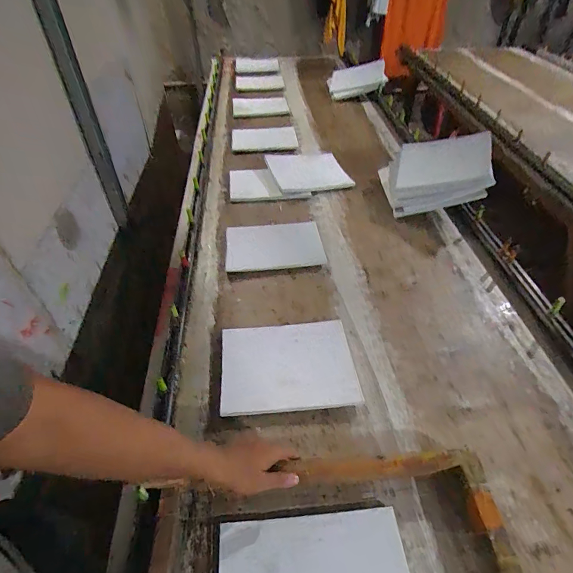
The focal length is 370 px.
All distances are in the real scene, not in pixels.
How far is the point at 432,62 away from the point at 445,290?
2.04 m

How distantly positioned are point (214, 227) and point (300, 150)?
490 mm

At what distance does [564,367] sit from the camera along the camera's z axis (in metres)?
0.81

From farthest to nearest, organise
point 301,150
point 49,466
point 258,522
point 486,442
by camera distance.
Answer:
point 301,150 → point 486,442 → point 258,522 → point 49,466

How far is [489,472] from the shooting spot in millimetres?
633

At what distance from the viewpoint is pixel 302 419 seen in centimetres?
69.6

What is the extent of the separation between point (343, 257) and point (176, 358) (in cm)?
51.6

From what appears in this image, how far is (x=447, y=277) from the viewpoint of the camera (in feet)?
3.12

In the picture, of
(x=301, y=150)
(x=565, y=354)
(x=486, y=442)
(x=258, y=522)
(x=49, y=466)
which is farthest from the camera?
(x=301, y=150)

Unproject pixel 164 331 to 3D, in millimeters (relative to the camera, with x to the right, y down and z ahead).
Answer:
(-265, 98, 806)

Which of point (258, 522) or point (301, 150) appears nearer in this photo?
point (258, 522)

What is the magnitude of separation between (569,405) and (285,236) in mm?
725

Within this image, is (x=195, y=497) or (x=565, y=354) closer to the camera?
(x=195, y=497)

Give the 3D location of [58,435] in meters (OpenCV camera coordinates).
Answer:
(-0.250, 0.163, 0.406)

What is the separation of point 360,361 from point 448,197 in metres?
0.56

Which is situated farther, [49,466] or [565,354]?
[565,354]

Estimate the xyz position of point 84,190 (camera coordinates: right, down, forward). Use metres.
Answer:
(-0.540, -0.258, 0.993)

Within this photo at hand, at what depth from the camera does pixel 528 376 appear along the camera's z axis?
743mm

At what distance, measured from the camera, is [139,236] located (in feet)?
3.61

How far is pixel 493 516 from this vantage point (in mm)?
538

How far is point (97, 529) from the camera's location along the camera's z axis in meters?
0.54

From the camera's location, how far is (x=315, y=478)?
60.4cm

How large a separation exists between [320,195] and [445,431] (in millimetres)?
759
